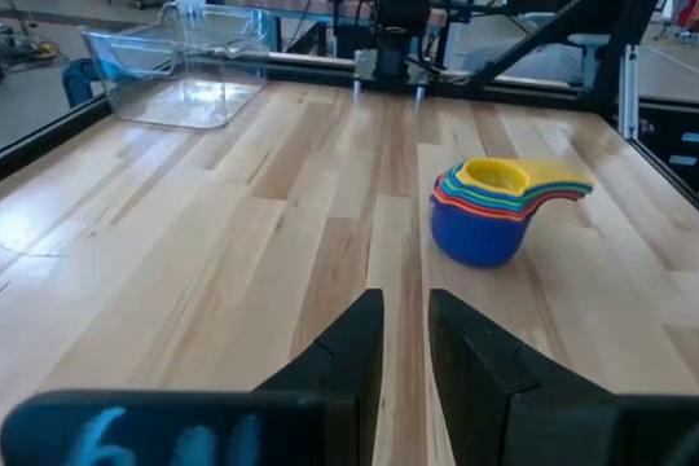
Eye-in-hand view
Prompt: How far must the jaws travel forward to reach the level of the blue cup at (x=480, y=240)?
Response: 8.5 inches

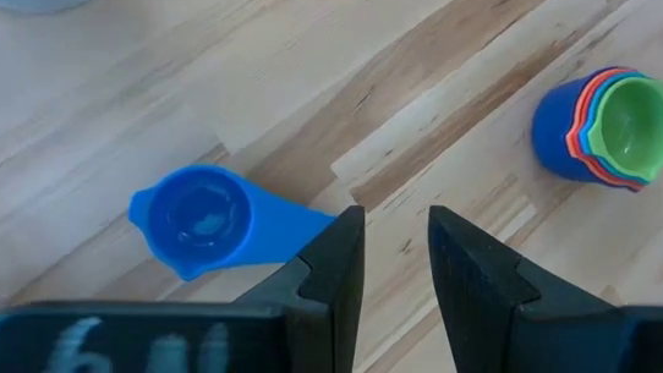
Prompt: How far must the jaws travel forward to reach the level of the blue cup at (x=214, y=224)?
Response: 4.9 inches

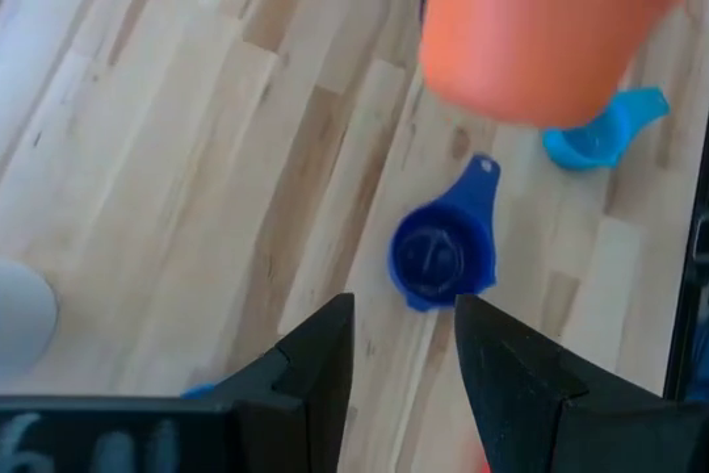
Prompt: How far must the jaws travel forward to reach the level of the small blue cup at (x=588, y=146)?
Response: 12.8 inches

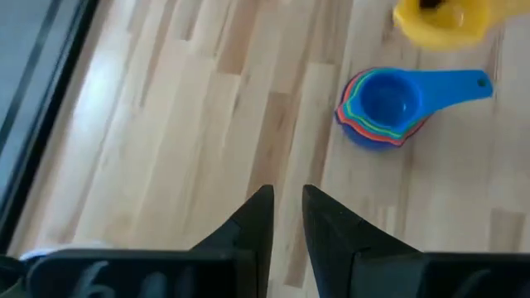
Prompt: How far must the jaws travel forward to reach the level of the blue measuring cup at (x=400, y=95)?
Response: 6.8 inches

